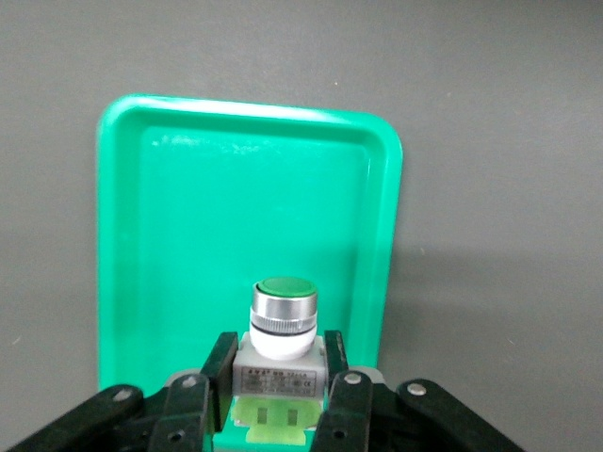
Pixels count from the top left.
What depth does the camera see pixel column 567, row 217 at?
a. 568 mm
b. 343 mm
b. 343 mm
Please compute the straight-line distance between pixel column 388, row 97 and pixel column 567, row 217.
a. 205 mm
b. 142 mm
a. 205 mm
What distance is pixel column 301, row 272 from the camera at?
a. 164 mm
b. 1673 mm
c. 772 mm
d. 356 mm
d. 356 mm
